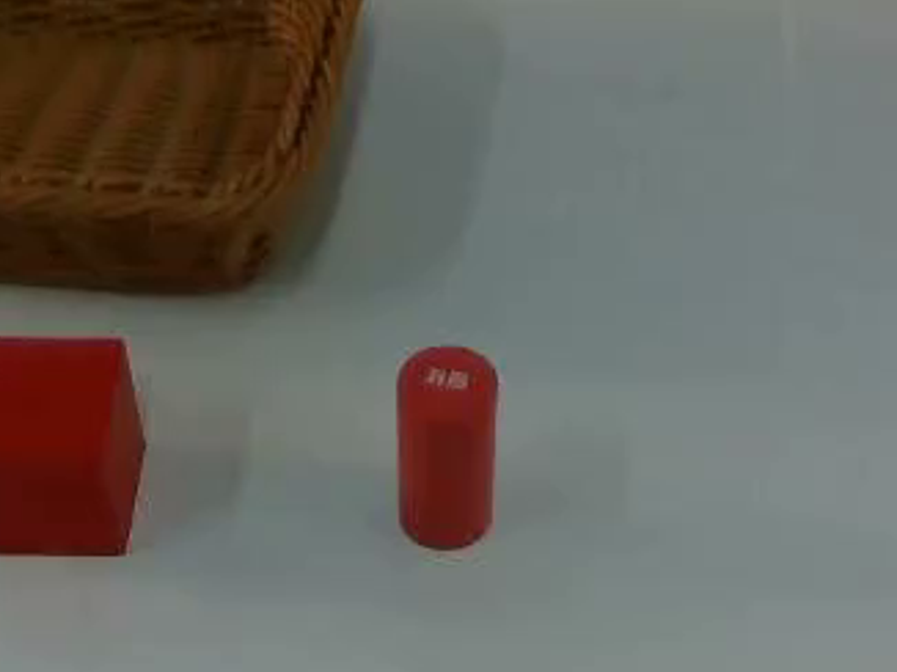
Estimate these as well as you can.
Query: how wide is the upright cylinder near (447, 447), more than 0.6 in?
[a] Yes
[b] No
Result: [a]
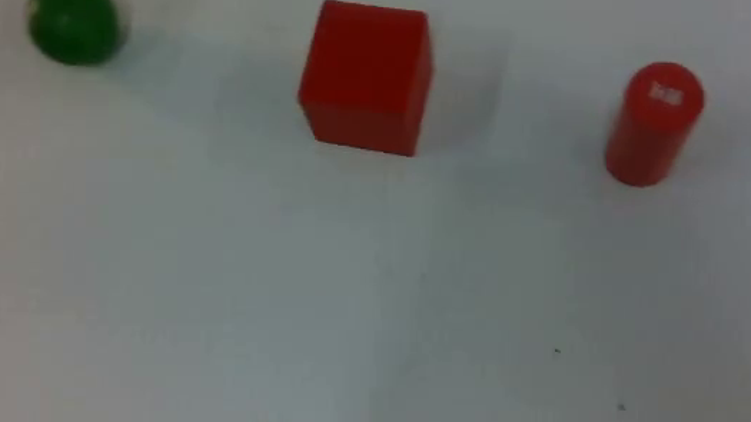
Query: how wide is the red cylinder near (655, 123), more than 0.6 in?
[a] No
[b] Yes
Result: [b]
